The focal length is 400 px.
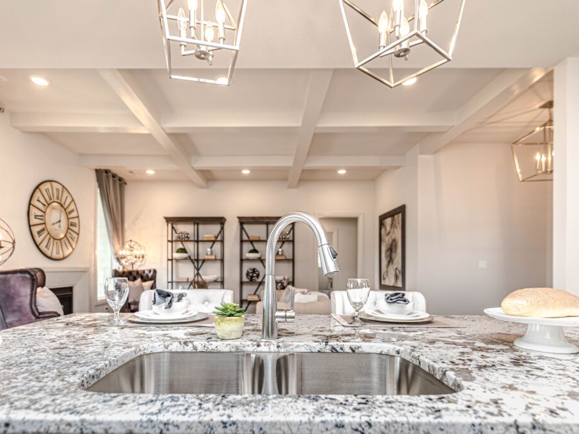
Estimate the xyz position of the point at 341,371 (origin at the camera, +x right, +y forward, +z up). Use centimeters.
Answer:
(13, 105, -40)

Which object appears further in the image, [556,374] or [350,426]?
[556,374]

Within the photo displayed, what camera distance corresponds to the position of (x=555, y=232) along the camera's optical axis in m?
2.66

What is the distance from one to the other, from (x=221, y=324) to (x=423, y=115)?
367 cm

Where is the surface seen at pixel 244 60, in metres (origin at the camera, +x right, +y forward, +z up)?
(-0.28, 2.54, 0.99)

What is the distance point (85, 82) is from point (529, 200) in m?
5.03

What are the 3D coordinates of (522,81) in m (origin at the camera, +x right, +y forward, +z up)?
(1.72, 3.00, 1.00)

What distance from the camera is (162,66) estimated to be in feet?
8.66

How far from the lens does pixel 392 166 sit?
580 cm

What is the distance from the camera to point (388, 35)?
4.71 ft

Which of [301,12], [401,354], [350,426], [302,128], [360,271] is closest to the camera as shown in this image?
[350,426]

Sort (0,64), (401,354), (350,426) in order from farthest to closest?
(0,64), (401,354), (350,426)

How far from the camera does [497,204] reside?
499cm

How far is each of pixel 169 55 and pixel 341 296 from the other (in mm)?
1342

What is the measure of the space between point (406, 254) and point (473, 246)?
2.77 ft

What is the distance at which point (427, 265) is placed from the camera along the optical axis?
500cm

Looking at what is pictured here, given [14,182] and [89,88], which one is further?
[14,182]

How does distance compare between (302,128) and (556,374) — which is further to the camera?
(302,128)

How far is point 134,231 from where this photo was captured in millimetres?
7215

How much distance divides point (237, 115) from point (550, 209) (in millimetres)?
3865

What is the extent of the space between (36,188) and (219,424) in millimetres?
4845

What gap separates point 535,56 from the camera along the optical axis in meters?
2.55

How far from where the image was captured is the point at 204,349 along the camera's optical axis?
104cm
